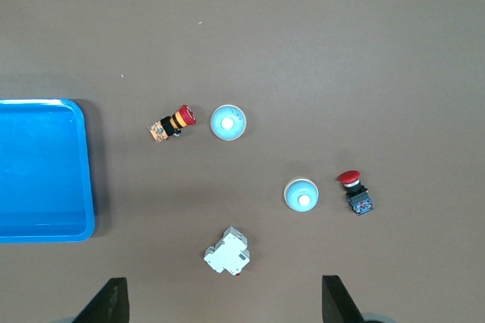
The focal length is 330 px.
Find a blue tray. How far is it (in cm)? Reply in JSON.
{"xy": [31, 182], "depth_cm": 61.9}
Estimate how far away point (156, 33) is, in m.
0.57
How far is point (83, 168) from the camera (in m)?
0.58
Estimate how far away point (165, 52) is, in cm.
57.7
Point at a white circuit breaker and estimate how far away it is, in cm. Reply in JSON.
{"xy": [228, 255], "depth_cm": 61.2}
